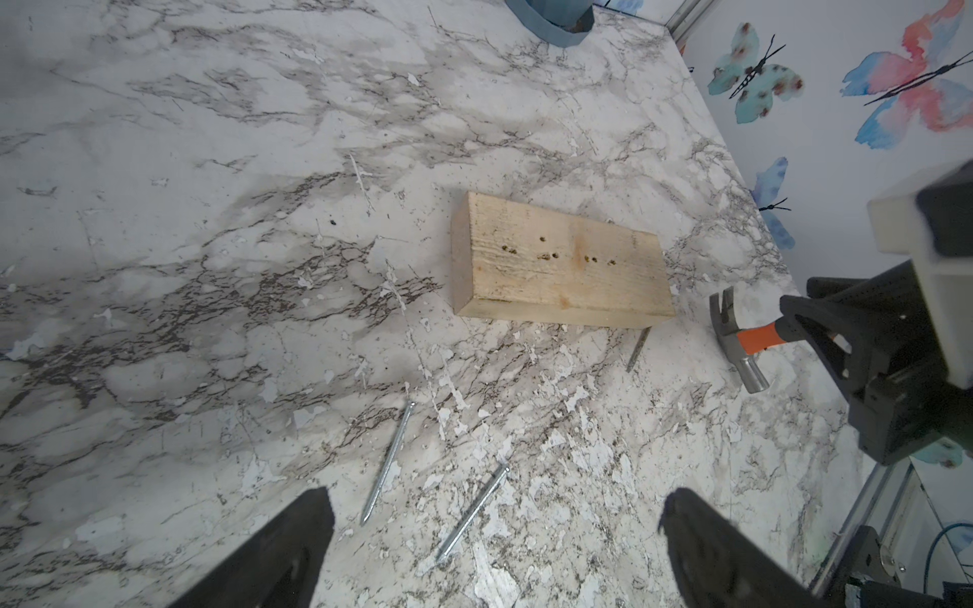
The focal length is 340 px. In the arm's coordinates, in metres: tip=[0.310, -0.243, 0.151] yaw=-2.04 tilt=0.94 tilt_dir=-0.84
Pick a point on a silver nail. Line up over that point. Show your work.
Silver nail: pixel (400, 431)
Where the gripper would land: (392, 478)
Error right in the picture ≈ 0.002 m
Error up in the picture ≈ 0.026 m
Picture right, in the arm's axes = (cos(yaw), sin(yaw)) = (cos(-2.04), sin(-2.04)) = (-0.452, -0.892)
Picture up, in the arm's axes = (-sin(yaw), cos(yaw)) = (0.892, -0.452)
Move = error right × picture right + error up × picture up = 0.002 × (-0.452, -0.892) + 0.026 × (0.892, -0.452) = (0.022, -0.014) m
Target = tip + move = (0.310, -0.243) + (0.022, -0.014) = (0.332, -0.257) m
Distance to move = √(0.022² + (-0.014)²) = 0.026 m
Lined up to begin with (within 0.02 m)? 0.026 ≥ 0.02, so no
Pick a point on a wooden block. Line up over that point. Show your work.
Wooden block: pixel (549, 267)
Where the gripper would land: (392, 478)
Error right in the picture ≈ 0.094 m
Error up in the picture ≈ 0.136 m
Picture right, in the arm's axes = (cos(yaw), sin(yaw)) = (cos(-2.04), sin(-2.04)) = (-0.452, -0.892)
Picture up, in the arm's axes = (-sin(yaw), cos(yaw)) = (0.892, -0.452)
Move = error right × picture right + error up × picture up = 0.094 × (-0.452, -0.892) + 0.136 × (0.892, -0.452) = (0.079, -0.145) m
Target = tip + move = (0.310, -0.243) + (0.079, -0.145) = (0.389, -0.388) m
Distance to move = √(0.079² + (-0.145)²) = 0.165 m
Lined up to begin with (within 0.02 m)? 0.165 ≥ 0.02, so no
